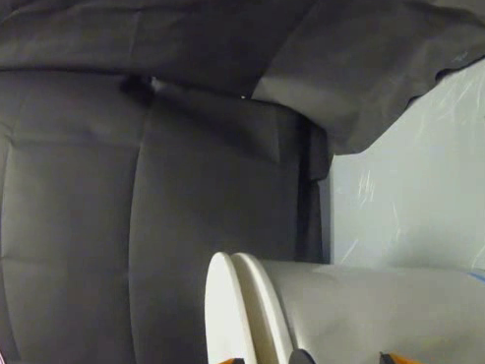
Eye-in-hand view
is the point at [104, 114] closer than 910 millimeters to the camera
Return a boolean.

True

Give an estimate of the distance between the point at [296, 66] and the point at [220, 189]. In mm, please. Number only.

374

I'd like the distance from the camera to the point at [104, 73]. In mm, please. Number only.

731

Give me the depth of the point at [296, 66]. In mm, please. Number only.

685

Along the viewing direction, how far away is the point at [195, 157] (mm)? Number only.

774

Report the depth value at the point at [68, 259]. In mm, please. Number only.

655

